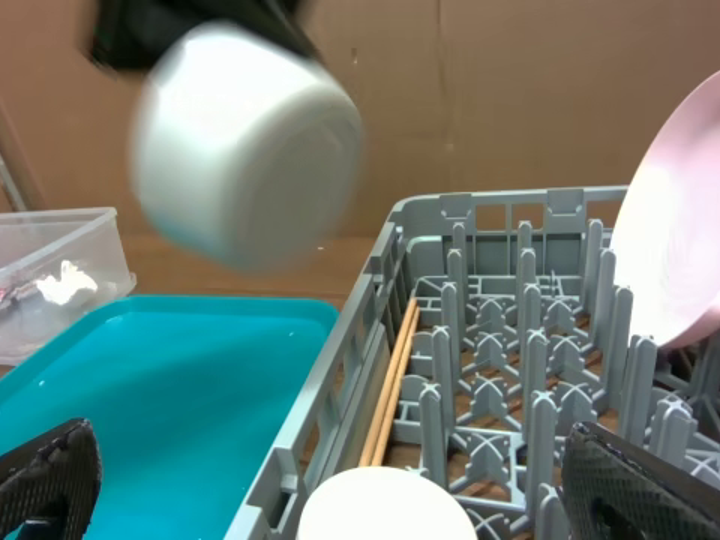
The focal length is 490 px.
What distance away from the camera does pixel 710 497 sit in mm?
67

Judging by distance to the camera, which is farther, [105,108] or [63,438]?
[105,108]

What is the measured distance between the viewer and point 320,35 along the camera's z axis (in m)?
0.565

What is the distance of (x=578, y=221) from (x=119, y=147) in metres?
0.648

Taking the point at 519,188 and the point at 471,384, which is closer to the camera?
the point at 471,384

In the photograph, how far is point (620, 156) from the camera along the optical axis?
53.9cm

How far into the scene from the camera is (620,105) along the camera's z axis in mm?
517

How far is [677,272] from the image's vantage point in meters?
0.332

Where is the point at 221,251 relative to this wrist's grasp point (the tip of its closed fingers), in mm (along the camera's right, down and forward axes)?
(-59, -43, 132)

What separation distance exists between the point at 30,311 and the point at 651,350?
524mm

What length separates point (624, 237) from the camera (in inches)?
15.32

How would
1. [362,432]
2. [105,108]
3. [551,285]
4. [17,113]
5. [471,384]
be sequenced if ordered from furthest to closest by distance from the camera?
[17,113] → [105,108] → [551,285] → [471,384] → [362,432]

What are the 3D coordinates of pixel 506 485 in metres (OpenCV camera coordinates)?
(0.082, 0.122, 0.281)

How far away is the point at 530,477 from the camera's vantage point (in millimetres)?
248

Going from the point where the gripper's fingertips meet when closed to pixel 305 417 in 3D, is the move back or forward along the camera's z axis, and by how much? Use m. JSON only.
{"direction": "forward", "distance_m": 0.134}

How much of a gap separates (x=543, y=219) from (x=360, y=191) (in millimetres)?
255

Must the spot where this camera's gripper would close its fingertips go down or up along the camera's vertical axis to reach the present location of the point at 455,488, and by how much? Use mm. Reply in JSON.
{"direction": "down", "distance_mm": 91}

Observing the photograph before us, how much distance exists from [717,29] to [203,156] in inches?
19.96

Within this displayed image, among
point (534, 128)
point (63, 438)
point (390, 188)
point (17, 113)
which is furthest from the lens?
point (17, 113)

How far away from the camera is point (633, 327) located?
0.339 metres

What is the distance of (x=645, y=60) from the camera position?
0.493m

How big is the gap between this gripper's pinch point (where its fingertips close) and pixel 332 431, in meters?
0.180

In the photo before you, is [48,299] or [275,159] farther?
[48,299]

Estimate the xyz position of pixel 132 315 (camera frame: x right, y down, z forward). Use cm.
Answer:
(-26.1, 5.3, 54.2)

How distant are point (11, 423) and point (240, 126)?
37.7 centimetres

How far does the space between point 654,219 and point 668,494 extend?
36.1cm

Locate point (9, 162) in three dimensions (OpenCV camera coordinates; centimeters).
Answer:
(-61.5, -18.8, 80.8)
